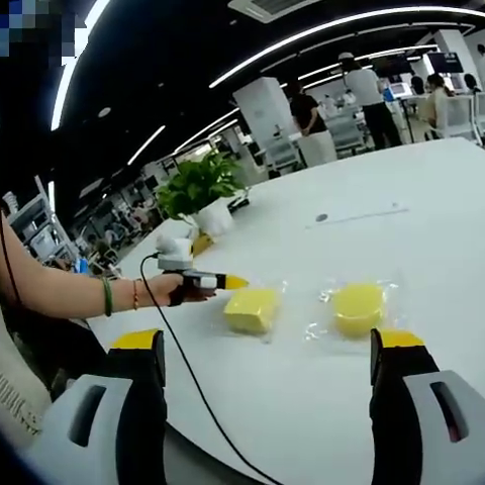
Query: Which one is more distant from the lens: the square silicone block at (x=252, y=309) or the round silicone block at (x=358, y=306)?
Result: The square silicone block
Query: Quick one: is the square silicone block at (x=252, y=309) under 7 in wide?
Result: Yes
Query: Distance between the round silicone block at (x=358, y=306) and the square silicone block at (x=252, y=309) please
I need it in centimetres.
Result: Roughly 17 cm
